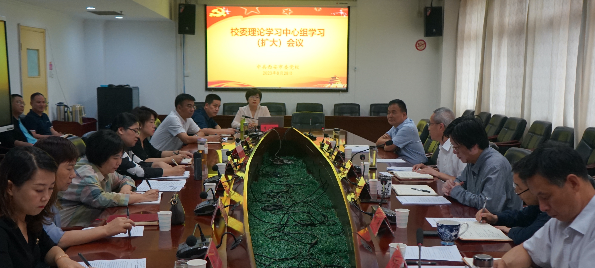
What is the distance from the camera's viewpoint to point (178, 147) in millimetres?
4974

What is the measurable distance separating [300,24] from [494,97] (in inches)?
140

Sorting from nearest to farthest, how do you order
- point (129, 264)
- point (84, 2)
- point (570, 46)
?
point (129, 264) → point (570, 46) → point (84, 2)

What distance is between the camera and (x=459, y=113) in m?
8.32

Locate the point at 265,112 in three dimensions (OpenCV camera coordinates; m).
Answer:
(-0.44, -0.29, 6.46)

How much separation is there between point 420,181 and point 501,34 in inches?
181

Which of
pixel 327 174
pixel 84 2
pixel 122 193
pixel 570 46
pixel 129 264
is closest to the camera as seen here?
pixel 129 264

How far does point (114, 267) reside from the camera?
161cm

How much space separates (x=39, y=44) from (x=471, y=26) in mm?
6738

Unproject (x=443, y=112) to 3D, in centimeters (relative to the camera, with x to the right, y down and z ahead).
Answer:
(108, -16, 350)

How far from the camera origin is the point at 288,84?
8674 millimetres

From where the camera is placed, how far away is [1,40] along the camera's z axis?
4.45m

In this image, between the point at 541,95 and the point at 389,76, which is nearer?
the point at 541,95

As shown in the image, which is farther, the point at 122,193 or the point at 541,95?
the point at 541,95

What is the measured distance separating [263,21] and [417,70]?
2995 millimetres

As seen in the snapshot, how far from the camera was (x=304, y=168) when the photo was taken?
502 cm

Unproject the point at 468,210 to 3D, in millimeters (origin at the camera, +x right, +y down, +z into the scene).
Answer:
(836, 373, 2317)

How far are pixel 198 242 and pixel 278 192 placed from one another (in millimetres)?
2341

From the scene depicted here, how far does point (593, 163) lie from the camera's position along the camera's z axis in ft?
13.4

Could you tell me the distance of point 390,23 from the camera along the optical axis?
8.66m

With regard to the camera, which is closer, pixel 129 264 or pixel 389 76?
pixel 129 264

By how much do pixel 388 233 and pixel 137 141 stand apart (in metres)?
2.47

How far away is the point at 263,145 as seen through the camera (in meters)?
4.96
